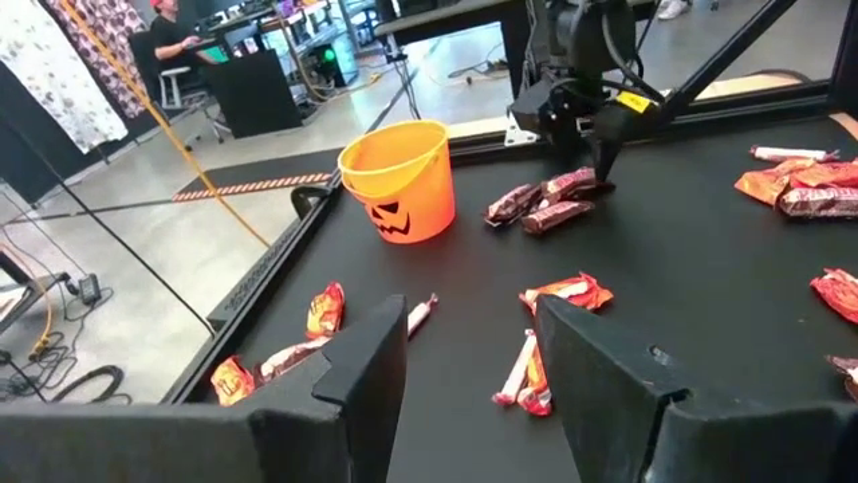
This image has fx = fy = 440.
If the brown-red candy bar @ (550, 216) were moved to the opposite side of the gripper, would it then be to the left of the gripper from the camera's view?
Answer: yes
Looking through the wrist camera, on which side of the gripper would you not find the orange-red packet @ (579, 289): right or left?
Answer: left
